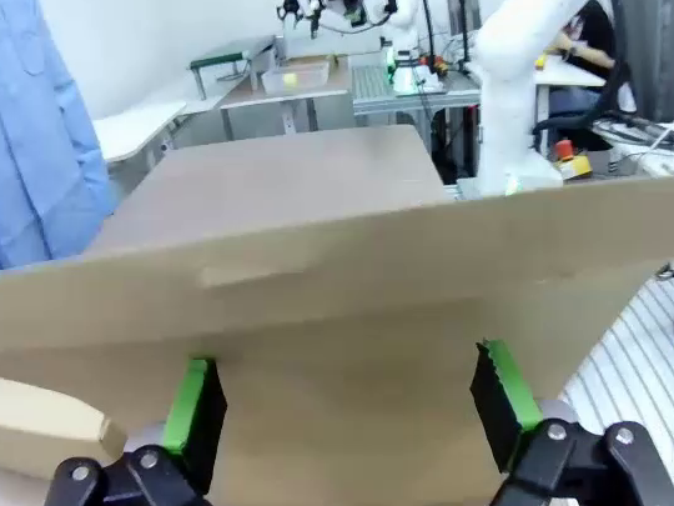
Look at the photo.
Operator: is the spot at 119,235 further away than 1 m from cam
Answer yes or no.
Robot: no
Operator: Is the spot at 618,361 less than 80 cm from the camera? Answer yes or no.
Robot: yes
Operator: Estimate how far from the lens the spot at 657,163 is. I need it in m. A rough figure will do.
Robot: 0.83 m
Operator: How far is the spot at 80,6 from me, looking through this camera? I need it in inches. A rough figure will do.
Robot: 79 in
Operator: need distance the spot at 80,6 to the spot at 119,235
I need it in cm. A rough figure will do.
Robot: 219 cm
